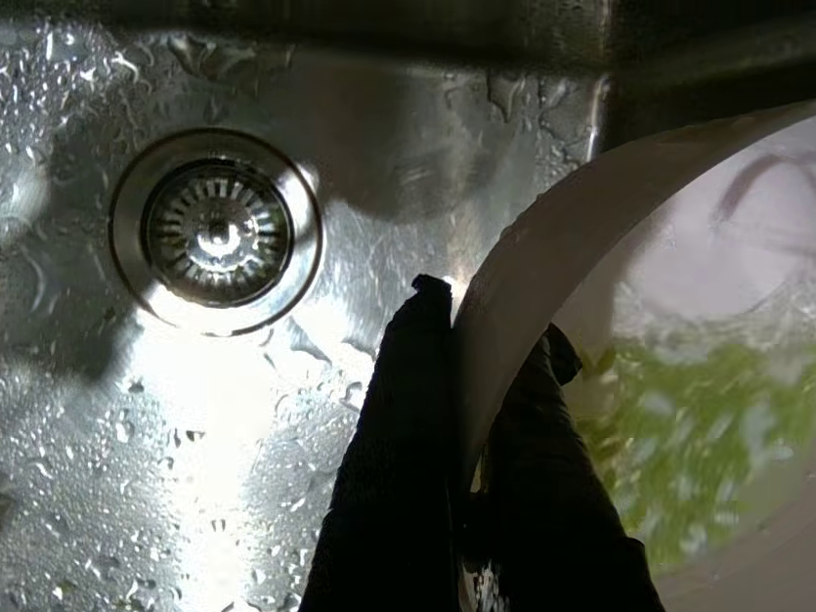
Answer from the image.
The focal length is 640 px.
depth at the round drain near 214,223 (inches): 14.9
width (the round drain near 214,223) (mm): 121
